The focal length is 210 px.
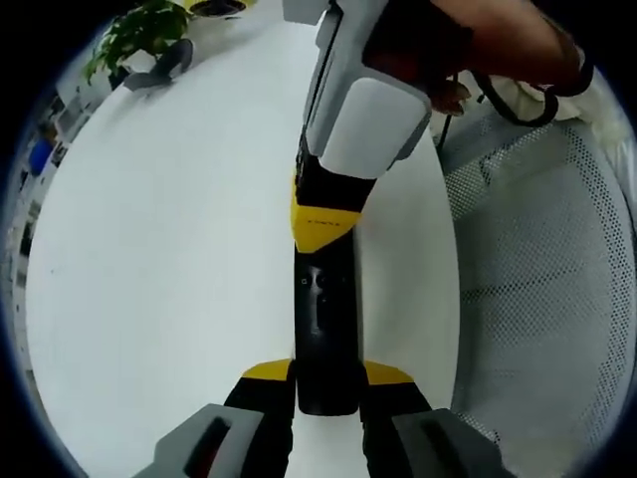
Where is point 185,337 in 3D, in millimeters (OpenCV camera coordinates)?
(-104, 58, 119)

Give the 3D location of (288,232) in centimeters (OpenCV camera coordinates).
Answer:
(-2.8, -1.6, 14.4)

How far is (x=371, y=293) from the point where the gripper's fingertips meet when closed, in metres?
0.042

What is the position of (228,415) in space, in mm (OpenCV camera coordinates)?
(-35, 56, 52)

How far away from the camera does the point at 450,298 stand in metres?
0.137

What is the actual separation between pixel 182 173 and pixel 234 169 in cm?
5.9

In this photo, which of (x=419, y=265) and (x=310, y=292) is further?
(x=419, y=265)

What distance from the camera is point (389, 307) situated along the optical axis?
134mm

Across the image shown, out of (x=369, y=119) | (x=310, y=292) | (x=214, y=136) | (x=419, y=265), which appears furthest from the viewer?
(x=214, y=136)

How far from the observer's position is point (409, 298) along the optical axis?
136 millimetres

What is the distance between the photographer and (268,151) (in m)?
0.163

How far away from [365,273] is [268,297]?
6.6cm

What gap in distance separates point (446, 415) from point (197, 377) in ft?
0.502

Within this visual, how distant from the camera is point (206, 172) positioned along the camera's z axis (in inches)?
6.10

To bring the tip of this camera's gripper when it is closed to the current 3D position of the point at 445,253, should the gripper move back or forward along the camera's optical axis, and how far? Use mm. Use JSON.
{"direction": "forward", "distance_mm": 22}

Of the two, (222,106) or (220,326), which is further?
(222,106)

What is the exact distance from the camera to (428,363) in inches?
4.88

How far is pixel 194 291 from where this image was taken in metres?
0.129

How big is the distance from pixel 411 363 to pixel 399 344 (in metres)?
0.018

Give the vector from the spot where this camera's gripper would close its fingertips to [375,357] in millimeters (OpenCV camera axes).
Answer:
(33, 15, 1)

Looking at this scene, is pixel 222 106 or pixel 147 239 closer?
pixel 147 239

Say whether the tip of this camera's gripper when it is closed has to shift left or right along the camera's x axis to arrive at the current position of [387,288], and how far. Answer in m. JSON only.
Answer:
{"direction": "right", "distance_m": 0.042}

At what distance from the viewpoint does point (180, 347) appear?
0.116 meters

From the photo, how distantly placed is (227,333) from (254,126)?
187mm

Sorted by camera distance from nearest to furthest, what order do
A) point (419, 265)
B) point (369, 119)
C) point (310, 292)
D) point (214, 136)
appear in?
point (369, 119), point (310, 292), point (419, 265), point (214, 136)

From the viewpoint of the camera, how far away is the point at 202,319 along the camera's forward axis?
12.4 cm

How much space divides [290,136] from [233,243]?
0.359ft
